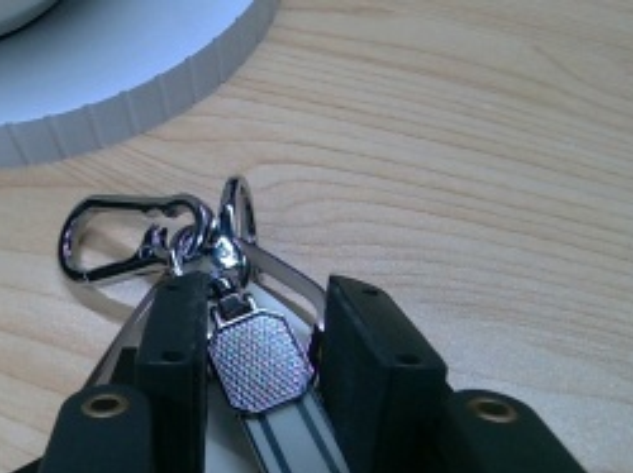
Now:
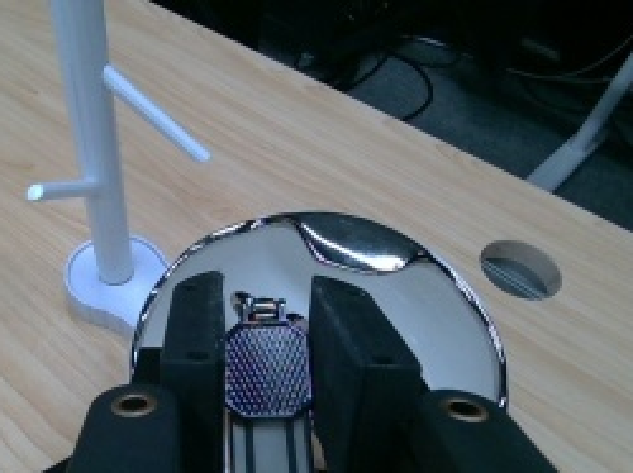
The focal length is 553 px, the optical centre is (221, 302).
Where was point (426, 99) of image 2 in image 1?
out of view
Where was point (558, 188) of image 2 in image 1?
out of view
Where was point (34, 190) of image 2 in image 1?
out of view
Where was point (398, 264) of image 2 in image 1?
out of view
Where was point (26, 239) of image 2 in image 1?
out of view
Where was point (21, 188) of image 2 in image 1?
out of view
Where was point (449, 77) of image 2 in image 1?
out of view
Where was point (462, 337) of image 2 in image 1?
out of view
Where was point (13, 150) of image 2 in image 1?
out of view
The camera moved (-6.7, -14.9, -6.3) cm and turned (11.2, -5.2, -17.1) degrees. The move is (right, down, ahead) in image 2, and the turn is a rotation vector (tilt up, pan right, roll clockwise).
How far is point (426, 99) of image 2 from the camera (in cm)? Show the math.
Same point in image 1: out of view, so can't triangulate
Depth by eye ≈ 164.4 cm
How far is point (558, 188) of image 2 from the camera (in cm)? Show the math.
Same point in image 1: out of view, so can't triangulate
Depth by eye ≈ 141.7 cm
